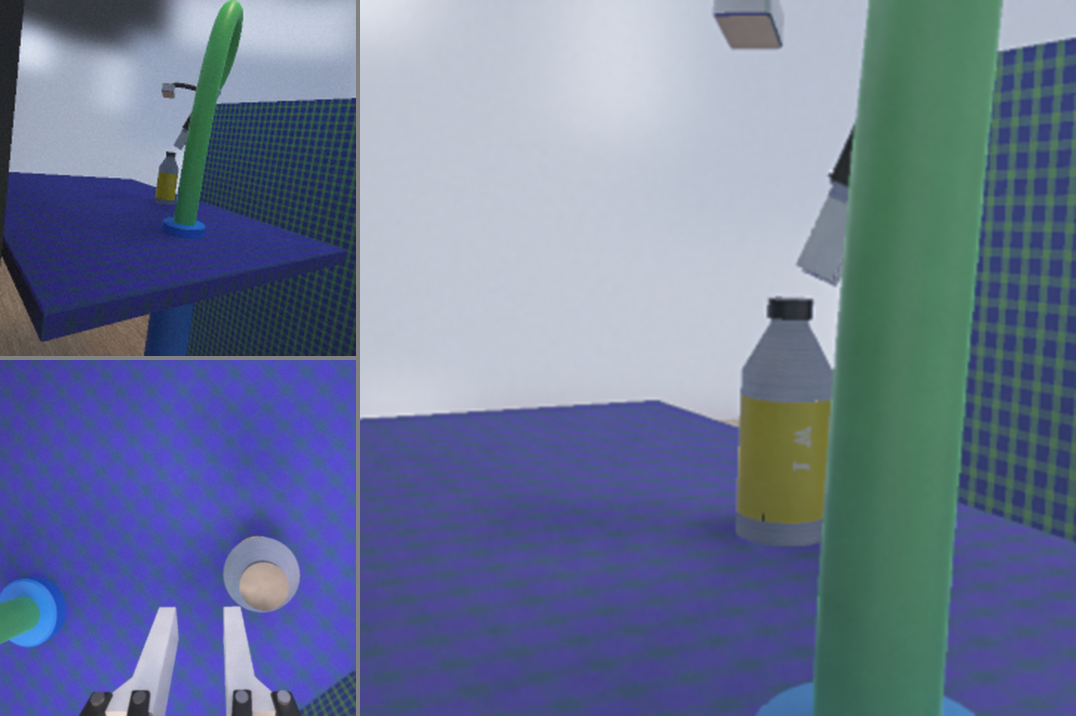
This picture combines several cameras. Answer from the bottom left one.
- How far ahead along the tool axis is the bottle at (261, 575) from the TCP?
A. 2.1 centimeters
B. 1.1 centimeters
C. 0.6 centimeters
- A.
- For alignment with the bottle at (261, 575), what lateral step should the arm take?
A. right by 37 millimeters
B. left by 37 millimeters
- A.
